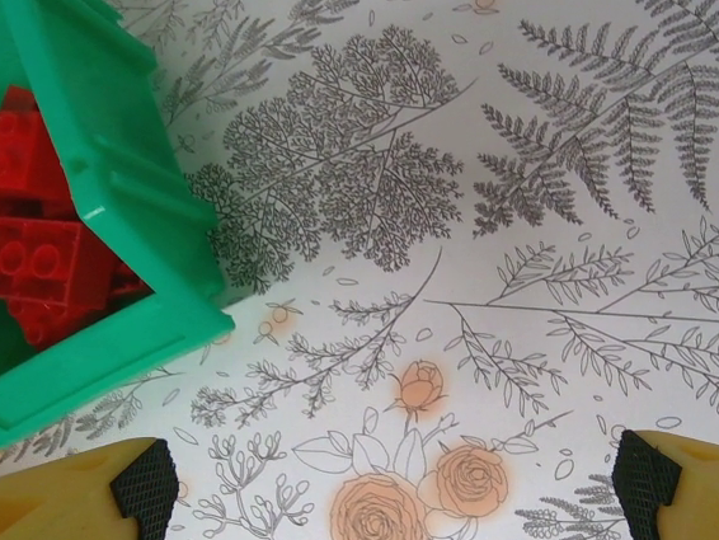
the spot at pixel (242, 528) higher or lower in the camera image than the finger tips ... Lower.
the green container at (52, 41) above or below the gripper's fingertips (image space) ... Above.
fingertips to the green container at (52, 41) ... Left 0.115m, up 0.071m and forward 0.116m.
